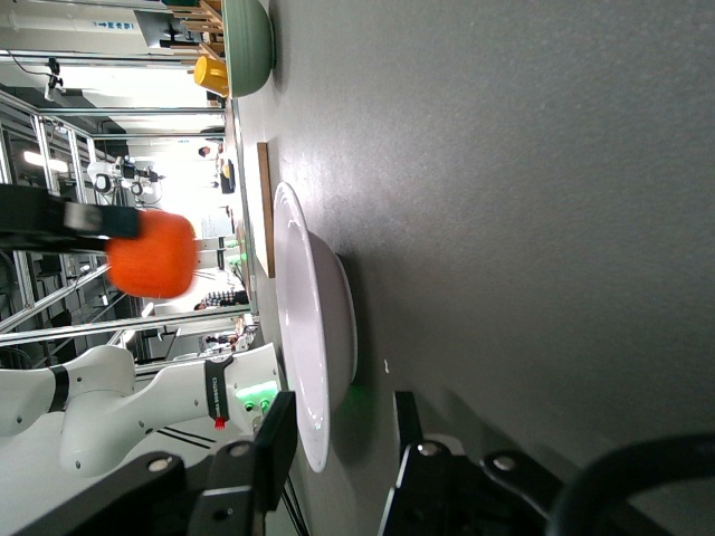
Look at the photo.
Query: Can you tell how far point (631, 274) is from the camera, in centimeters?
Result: Looks like 8.9 cm.
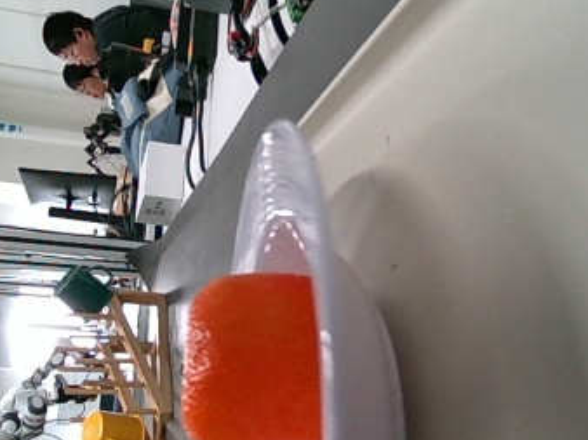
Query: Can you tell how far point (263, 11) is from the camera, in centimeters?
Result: Looks like 49.8 cm.
